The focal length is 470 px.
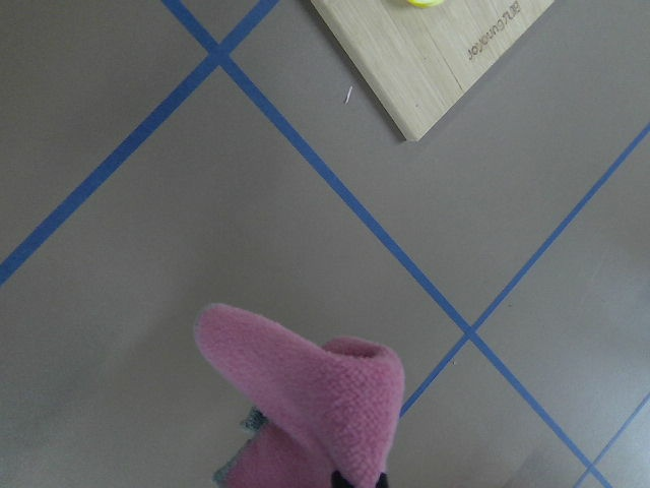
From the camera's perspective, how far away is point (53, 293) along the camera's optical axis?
0.350 meters

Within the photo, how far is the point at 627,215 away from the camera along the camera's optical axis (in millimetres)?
591

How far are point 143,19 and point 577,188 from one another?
18.79 inches

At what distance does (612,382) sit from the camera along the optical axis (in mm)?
685

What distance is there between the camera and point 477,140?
467 mm

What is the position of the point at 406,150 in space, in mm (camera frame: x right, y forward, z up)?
(75, 438, 89)

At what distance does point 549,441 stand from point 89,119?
2.254 feet

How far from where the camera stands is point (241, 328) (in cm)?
18.4

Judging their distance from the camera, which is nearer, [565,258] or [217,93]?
[217,93]

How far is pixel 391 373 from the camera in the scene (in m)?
0.164

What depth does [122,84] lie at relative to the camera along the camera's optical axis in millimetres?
330

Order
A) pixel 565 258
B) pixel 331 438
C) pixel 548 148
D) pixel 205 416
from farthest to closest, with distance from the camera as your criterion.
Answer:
pixel 565 258, pixel 548 148, pixel 205 416, pixel 331 438

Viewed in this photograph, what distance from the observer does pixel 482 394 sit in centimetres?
57.6

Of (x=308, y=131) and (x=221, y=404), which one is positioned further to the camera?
(x=221, y=404)

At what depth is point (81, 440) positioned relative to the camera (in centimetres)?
38.9

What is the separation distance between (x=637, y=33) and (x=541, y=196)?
0.206 metres

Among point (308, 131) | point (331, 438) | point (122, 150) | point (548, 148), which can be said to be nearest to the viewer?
point (331, 438)

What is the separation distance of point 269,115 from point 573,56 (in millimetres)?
332

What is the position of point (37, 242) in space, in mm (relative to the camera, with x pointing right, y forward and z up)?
(-206, 336, 3)

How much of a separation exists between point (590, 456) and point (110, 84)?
80.4 centimetres

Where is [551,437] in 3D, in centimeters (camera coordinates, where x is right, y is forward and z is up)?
(31.7, 66.1, -26.8)

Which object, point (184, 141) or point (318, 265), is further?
point (318, 265)

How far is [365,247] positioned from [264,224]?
0.103 meters
